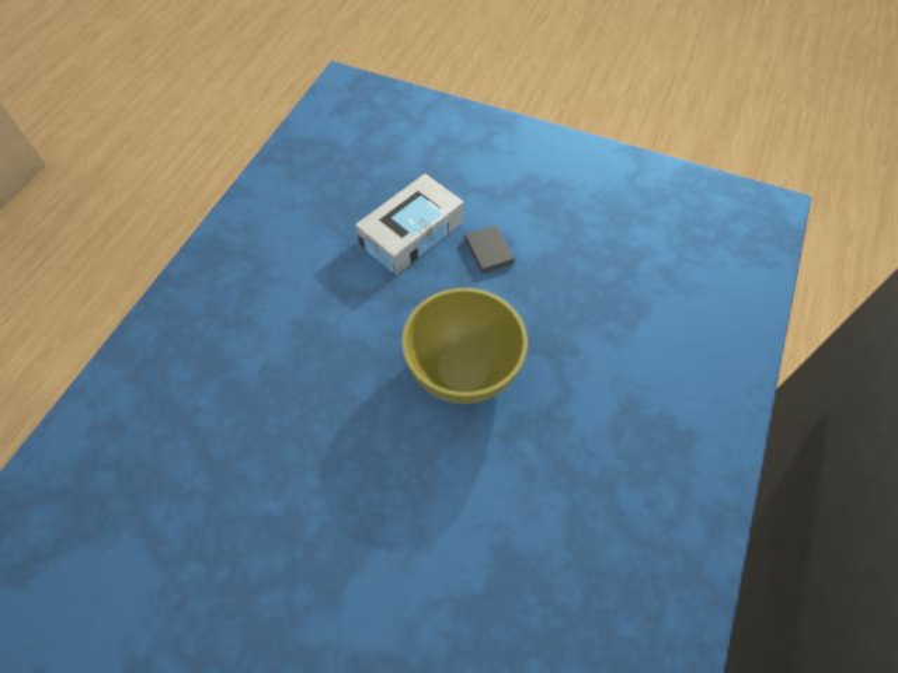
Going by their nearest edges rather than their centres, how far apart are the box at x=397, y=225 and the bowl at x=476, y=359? about 9.3 cm
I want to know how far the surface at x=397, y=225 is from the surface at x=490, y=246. about 12.3 cm
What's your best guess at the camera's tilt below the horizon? about 59°
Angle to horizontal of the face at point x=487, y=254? about 0°
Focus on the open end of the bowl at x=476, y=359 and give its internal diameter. about 12.7 cm
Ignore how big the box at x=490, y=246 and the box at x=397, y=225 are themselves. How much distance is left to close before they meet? about 2.3 cm
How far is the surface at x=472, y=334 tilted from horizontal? about 45°
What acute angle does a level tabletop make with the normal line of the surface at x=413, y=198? about 90°
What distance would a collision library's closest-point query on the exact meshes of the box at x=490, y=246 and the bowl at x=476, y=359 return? about 7.9 cm
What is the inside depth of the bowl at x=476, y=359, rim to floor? about 6.6 cm
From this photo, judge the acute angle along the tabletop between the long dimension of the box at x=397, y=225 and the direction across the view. about 46°
